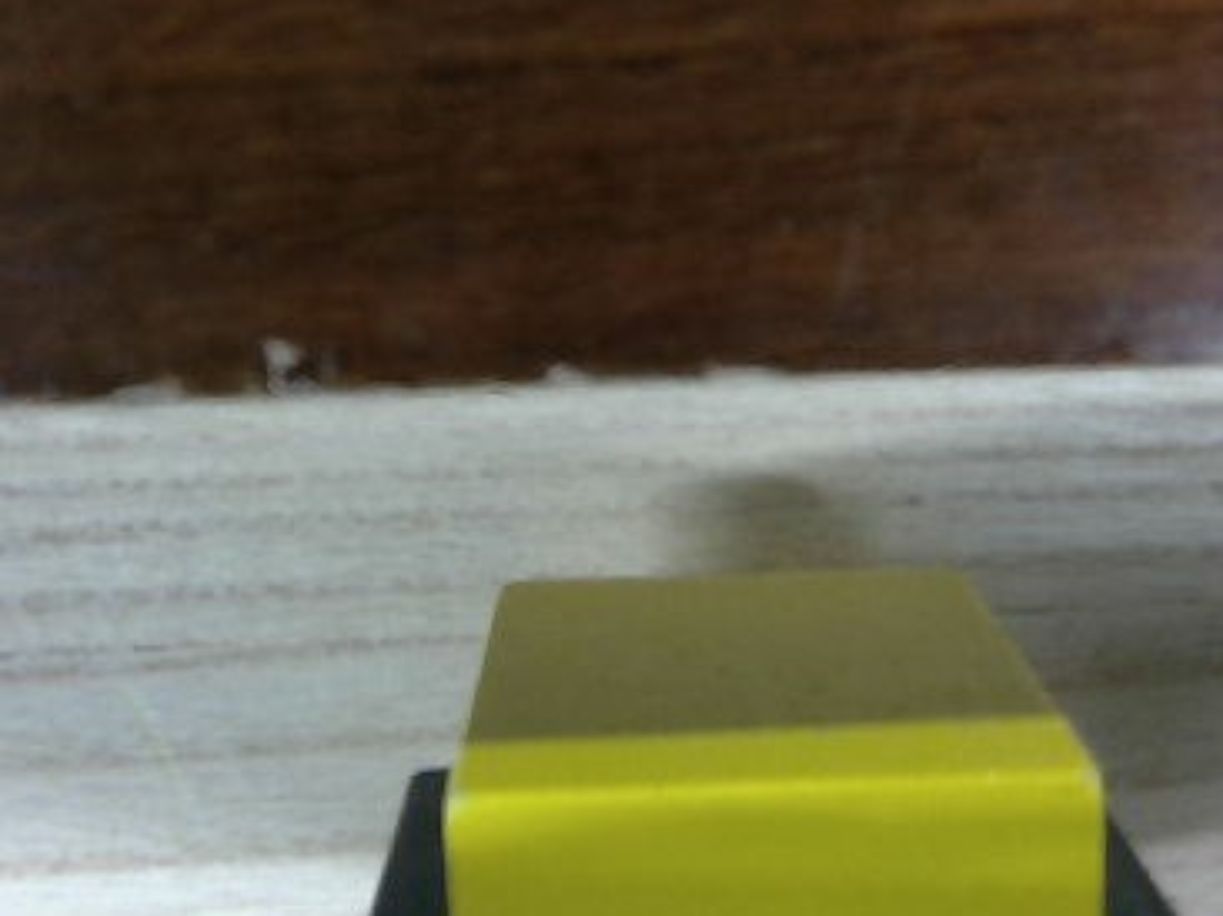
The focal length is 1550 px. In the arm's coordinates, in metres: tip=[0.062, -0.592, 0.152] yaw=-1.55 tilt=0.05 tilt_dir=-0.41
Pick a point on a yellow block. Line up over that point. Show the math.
Yellow block: at (773, 824)
Spot straight below the gripper: (743, 851)
Gap right in the picture ≈ -0.002 m
Gap up in the picture ≈ 0.019 m
Picture right, in the arm's axes = (cos(yaw), sin(yaw)) = (cos(-1.55), sin(-1.55)) = (0.021, -1.000)
Picture up, in the arm's axes = (-sin(yaw), cos(yaw)) = (1.000, 0.021)
Move = gap right · picture right + gap up · picture up = -0.002 · (0.021, -1.000) + 0.019 · (1.000, 0.021) = (0.019, 0.002) m
New position = tip + move = (0.062, -0.592) + (0.019, 0.002) = (0.081, -0.590) m
Distance to move = √(0.019² + 0.002²) = 0.019 m
Lined up before the move (within 0.02 m)? 0.019 < 0.02, so yes
